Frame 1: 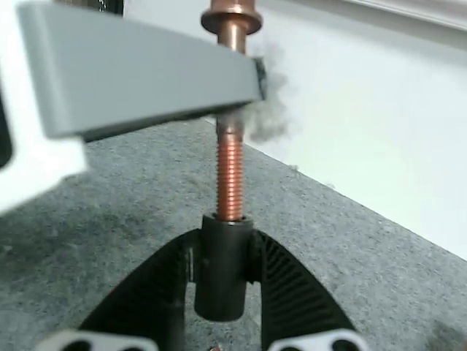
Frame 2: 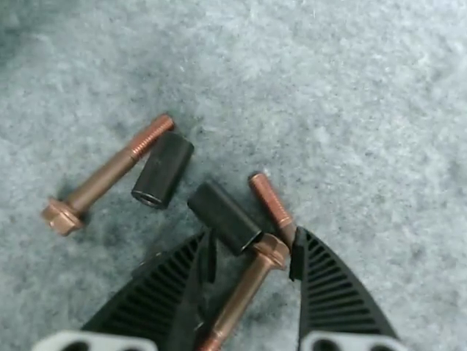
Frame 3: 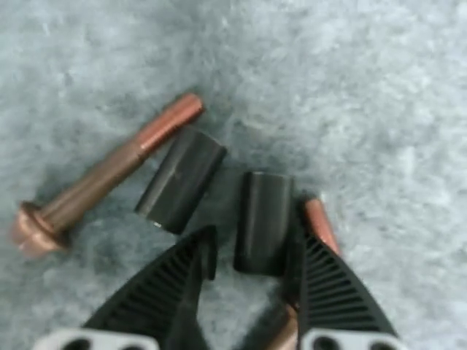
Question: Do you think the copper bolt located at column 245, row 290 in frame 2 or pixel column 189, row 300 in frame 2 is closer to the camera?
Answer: pixel column 189, row 300 in frame 2

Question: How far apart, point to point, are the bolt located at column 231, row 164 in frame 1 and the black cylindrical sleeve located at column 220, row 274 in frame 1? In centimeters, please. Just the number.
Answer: 4.0

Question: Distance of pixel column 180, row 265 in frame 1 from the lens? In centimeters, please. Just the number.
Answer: 10.4

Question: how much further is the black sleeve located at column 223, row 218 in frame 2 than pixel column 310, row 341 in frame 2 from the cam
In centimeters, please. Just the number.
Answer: 6.9

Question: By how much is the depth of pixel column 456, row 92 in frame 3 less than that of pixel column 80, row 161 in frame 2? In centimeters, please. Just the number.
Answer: 2.7

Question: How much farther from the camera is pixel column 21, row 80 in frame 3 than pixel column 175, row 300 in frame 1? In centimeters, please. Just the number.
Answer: 2.7

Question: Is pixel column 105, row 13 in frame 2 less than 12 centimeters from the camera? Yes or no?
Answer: no

